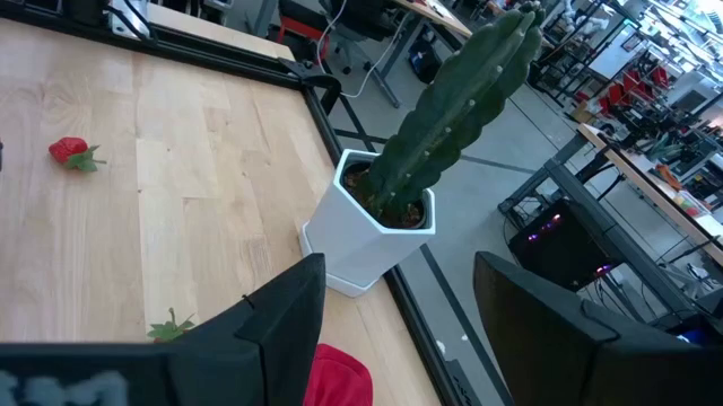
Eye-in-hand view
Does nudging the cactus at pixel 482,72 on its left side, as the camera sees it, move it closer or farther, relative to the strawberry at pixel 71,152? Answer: farther
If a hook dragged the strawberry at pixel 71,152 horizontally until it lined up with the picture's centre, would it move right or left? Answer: right
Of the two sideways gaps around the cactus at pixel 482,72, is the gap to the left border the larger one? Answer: yes
